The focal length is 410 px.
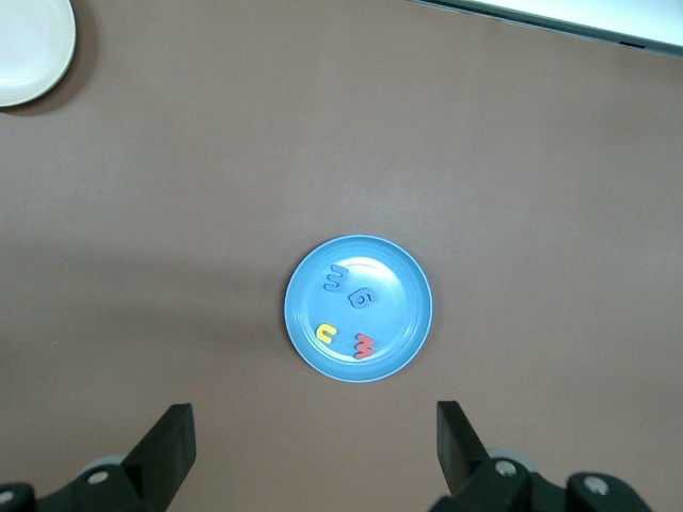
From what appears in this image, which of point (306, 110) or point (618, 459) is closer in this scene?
point (306, 110)

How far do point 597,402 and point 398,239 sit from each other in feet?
1.246

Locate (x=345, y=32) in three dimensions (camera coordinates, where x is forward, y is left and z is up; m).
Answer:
(0.555, -0.002, 0.305)

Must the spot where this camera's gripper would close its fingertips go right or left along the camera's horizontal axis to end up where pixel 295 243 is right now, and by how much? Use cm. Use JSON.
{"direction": "left", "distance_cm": 5.5}

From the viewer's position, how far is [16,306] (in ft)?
1.781

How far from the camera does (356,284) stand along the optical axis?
56.3 centimetres

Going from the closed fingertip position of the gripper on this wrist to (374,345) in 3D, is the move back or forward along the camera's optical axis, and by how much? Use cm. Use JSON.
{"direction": "forward", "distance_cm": 40.3}

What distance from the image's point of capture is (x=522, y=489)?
0.097m

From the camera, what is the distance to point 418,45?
56.2 cm

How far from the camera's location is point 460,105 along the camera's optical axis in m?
0.569

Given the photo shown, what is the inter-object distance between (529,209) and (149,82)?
0.546 metres

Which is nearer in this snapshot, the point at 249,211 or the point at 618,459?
the point at 249,211

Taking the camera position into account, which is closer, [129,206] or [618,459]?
[129,206]

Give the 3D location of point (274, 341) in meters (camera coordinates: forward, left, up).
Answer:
(0.566, 0.094, -0.115)

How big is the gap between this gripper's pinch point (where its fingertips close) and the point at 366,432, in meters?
0.458

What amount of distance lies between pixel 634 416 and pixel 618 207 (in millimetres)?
309

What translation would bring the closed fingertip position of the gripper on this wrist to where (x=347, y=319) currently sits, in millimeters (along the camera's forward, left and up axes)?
(400, -16, -25)

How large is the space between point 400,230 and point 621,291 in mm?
337

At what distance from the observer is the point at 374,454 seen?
0.582 meters

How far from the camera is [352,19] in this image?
0.555m

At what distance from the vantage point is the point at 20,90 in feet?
1.718

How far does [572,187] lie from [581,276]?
129 mm

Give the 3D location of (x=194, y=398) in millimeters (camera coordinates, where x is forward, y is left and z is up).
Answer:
(563, 204, -193)

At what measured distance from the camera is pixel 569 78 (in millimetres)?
577

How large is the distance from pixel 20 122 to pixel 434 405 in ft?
2.215
